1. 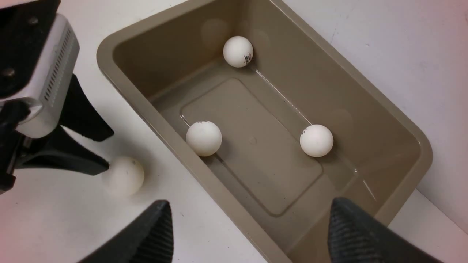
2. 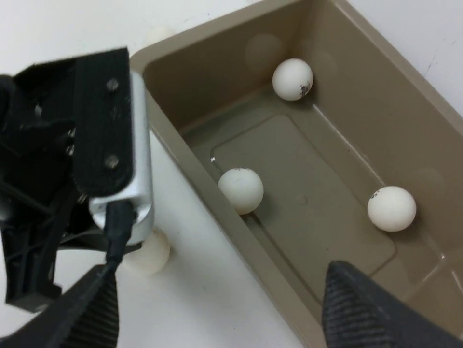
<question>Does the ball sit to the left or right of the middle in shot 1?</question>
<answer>right</answer>
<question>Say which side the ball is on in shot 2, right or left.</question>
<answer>right</answer>
